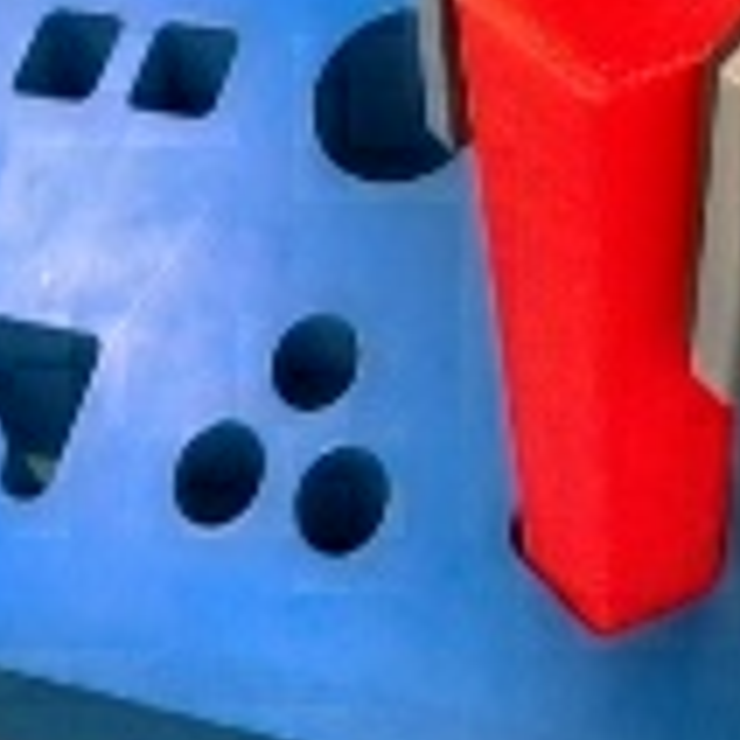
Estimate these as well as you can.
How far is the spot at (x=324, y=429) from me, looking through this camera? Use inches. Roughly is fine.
9 inches
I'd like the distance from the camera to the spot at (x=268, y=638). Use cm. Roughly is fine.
21 centimetres
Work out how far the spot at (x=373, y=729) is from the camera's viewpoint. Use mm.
200 millimetres
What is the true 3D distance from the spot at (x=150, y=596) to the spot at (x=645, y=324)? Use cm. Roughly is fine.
12 centimetres
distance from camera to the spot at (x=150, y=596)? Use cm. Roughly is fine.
22 centimetres
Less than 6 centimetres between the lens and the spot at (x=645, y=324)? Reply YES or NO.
NO
